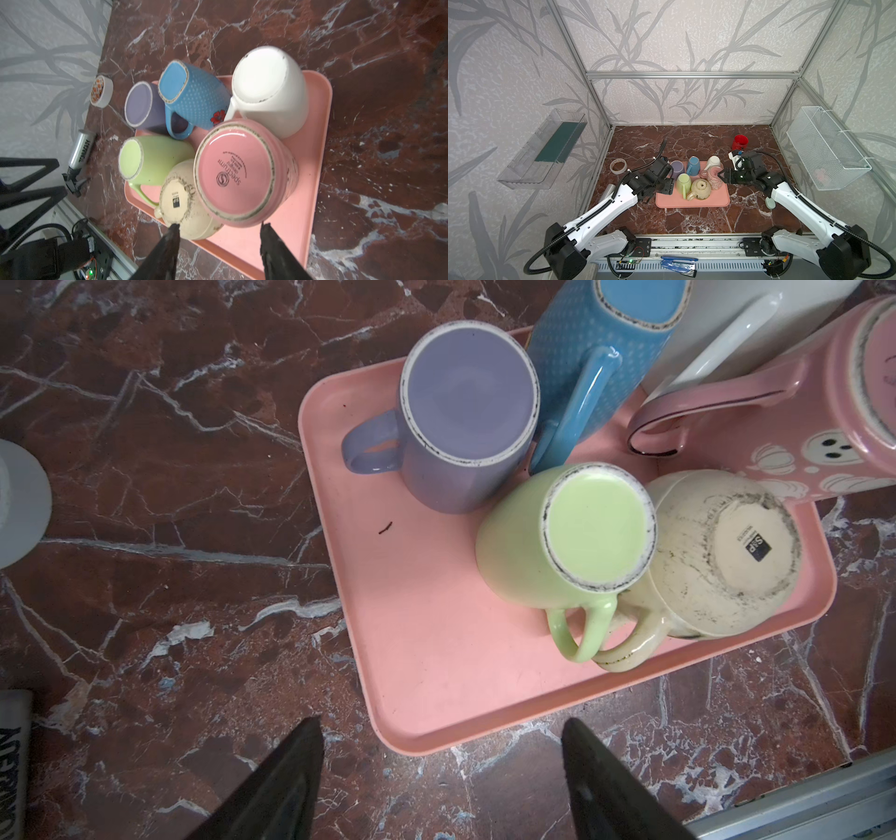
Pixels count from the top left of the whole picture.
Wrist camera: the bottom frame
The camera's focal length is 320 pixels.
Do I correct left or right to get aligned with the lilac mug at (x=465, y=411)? right
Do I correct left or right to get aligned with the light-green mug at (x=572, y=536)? right
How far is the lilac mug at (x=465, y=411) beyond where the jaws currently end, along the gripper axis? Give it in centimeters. 12
